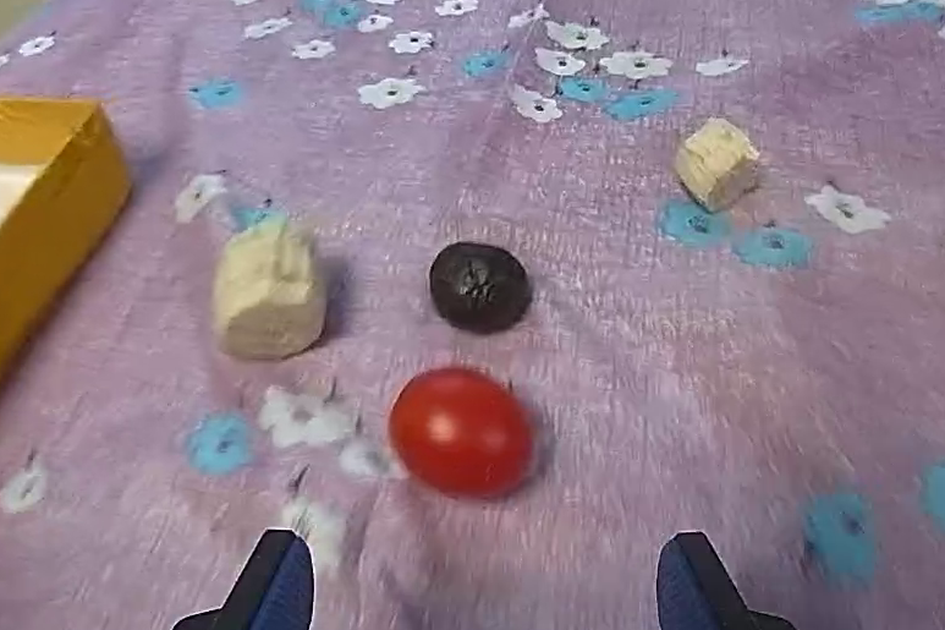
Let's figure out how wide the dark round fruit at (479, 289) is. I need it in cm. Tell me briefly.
Somewhere near 2.7 centimeters.
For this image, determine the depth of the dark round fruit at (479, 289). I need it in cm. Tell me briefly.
Around 19.4 centimeters.
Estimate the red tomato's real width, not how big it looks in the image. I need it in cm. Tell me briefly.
Probably around 3.2 centimeters.
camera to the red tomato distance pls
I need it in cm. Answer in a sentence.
The camera is 16.0 centimeters from the red tomato.
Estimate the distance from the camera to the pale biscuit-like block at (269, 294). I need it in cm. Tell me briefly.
Estimated at 19.0 centimeters.
